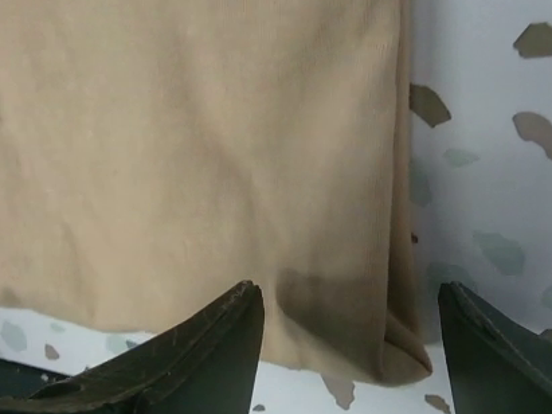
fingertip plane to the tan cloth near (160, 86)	1.5 in
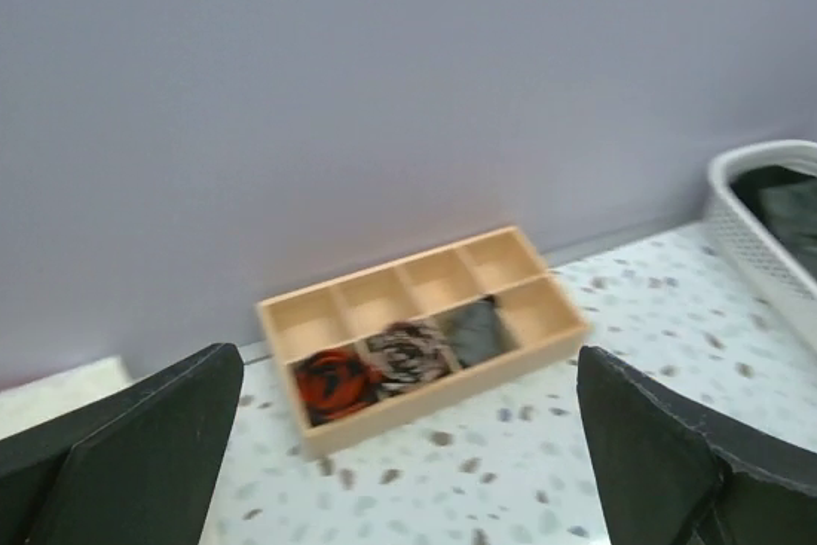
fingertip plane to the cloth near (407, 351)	9.0 in
